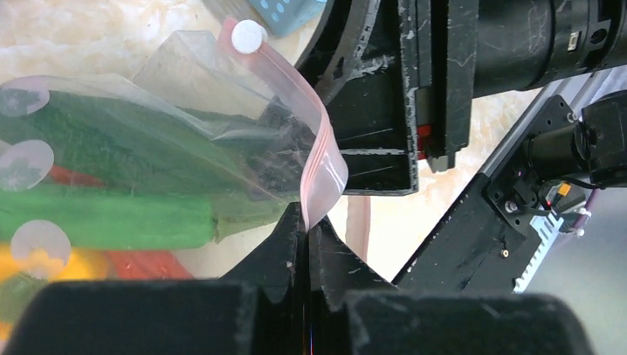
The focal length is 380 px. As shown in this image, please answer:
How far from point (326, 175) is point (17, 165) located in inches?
7.19

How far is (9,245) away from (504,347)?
0.243 m

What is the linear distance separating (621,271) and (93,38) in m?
0.669

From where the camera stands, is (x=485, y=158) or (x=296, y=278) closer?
(x=296, y=278)

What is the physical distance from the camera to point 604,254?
19.72 inches

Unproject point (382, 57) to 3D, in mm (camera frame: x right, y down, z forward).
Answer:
(25, -44, 138)

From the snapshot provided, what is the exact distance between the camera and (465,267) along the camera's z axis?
0.407 metres

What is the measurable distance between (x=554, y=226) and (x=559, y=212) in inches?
0.83

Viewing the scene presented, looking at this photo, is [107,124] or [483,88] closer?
[483,88]

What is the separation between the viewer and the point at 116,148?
0.207 metres

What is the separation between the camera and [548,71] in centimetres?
15.1

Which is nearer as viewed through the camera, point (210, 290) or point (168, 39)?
point (210, 290)

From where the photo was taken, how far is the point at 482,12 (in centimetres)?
13.9

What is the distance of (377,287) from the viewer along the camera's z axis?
8.0cm

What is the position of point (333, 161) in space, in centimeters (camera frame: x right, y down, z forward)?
(0.7, -0.6, 13.1)

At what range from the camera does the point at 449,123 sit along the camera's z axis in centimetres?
15.1

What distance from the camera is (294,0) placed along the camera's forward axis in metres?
0.297
